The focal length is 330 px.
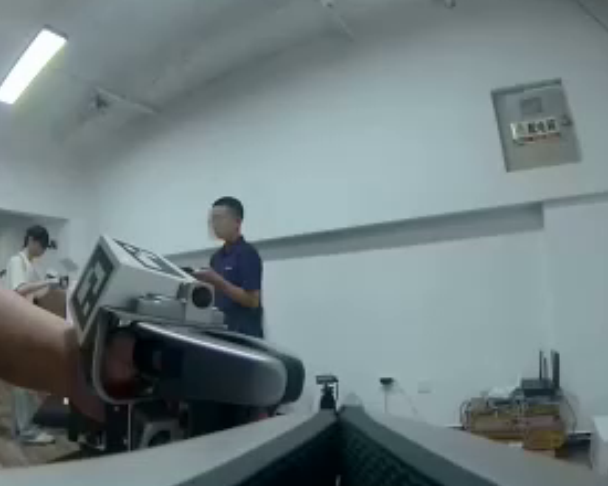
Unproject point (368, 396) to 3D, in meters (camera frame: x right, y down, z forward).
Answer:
(0.431, 1.079, 2.187)

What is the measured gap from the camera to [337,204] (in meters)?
2.283

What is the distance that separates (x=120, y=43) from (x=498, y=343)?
3792mm

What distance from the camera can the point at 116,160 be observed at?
3.780 meters

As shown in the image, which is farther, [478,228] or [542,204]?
[478,228]

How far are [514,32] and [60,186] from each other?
16.577 ft

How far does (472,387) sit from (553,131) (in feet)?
5.502

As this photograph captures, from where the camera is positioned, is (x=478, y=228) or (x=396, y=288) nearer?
(x=478, y=228)

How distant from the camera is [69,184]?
13.143ft

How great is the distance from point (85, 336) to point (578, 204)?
218.5 centimetres

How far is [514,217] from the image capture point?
178.9 centimetres

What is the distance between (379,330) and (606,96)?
2102 mm

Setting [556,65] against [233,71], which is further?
[233,71]

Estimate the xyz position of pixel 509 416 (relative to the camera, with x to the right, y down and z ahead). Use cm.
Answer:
(109.7, 95.4, 148.9)

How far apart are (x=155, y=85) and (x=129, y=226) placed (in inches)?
59.27

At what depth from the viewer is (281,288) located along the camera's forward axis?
258.3cm

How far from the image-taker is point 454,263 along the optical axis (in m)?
1.957

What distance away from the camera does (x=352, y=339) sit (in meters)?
2.271

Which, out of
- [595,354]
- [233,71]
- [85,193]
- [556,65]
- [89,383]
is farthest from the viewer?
[85,193]

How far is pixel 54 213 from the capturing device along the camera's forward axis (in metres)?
3.859

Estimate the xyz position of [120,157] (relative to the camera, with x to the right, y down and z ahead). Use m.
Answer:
(-2.177, -0.998, 3.735)

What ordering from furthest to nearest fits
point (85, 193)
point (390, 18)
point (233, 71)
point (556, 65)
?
point (85, 193), point (233, 71), point (390, 18), point (556, 65)

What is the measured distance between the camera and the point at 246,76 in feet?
9.280
